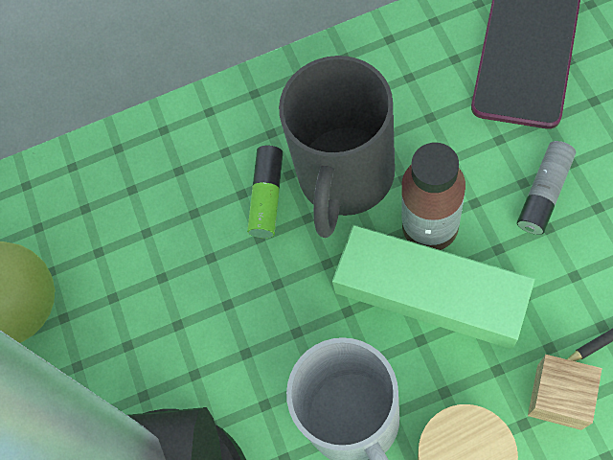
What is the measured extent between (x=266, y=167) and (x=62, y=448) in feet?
1.156

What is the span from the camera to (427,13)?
0.691 m

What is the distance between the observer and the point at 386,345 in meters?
0.595

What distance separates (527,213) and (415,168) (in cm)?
12.2

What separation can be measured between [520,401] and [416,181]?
0.175 m

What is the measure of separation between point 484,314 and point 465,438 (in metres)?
0.089

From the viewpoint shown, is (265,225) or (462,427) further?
(265,225)

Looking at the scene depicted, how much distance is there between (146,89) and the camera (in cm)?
115.3

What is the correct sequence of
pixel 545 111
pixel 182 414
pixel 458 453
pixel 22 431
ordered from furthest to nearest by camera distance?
pixel 545 111
pixel 458 453
pixel 182 414
pixel 22 431

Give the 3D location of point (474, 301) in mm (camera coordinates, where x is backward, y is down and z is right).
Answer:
(-566, 49, 116)

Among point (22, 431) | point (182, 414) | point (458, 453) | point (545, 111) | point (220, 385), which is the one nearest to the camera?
point (22, 431)

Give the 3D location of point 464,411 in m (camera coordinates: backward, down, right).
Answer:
(-0.521, 0.115, 0.100)

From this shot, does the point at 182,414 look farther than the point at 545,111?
No

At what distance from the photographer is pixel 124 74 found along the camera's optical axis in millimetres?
1105

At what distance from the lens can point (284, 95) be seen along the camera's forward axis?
55.8 centimetres

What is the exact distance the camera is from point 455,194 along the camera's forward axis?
53.9 centimetres

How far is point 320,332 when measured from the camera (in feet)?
1.982

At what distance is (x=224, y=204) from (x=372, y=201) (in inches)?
4.63

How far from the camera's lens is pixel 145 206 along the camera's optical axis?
2.155ft

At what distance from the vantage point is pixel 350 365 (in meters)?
0.558

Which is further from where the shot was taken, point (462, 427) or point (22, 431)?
point (462, 427)

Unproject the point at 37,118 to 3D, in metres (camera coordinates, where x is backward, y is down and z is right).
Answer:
(-1.119, -0.152, -0.367)

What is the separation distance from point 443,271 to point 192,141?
0.237 m
